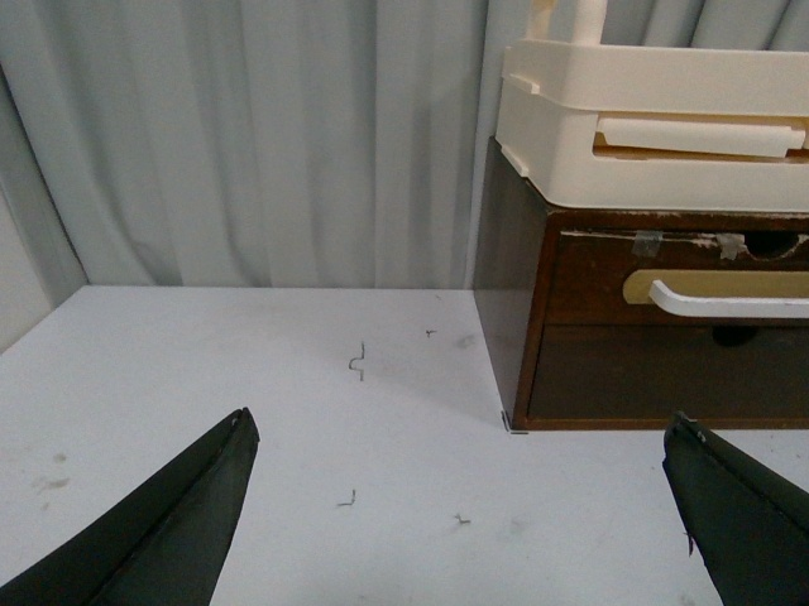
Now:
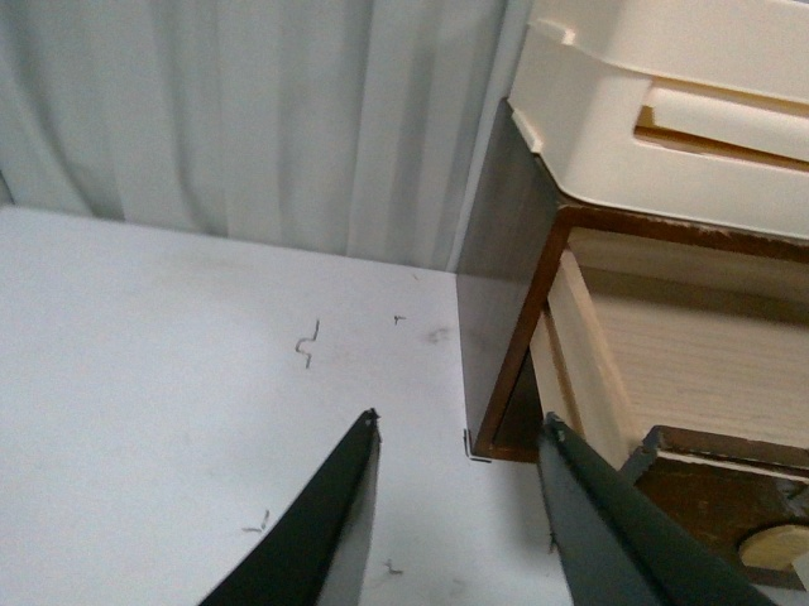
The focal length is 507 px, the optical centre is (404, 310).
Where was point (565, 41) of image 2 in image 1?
[533, 91]
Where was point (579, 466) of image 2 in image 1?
on the gripper
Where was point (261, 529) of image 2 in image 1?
[351, 503]
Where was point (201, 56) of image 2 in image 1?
[241, 140]
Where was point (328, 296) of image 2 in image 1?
[365, 323]
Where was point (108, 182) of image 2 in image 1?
[169, 253]
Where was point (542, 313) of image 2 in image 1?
[549, 303]
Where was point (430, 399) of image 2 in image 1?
[469, 392]
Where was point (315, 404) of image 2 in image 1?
[374, 408]
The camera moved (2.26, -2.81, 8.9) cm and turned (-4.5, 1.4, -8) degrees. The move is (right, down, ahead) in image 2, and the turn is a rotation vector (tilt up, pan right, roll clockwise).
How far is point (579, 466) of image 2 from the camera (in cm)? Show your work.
Same point in image 1: it moves with the camera, so can't triangulate
Depth by eye ≈ 8.2 cm
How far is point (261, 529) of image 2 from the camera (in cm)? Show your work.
Same point in image 1: (351, 503)
Lens distortion: small
Without the rotation = (351, 503) rotated by (4.5, -1.4, 8) degrees = (317, 450)
Shift in y = 450 - 529 = -79 px
Pixels from centre = 450 - 310 = 140 px
Depth = (focal length * move down - pixels from centre * move ahead) / shift = (507 * (-2.81) - 140 * 8.9) / (-79) = (-1424.67 - 1246) / (-79) = -2670.67 / (-79) = 33.8 cm
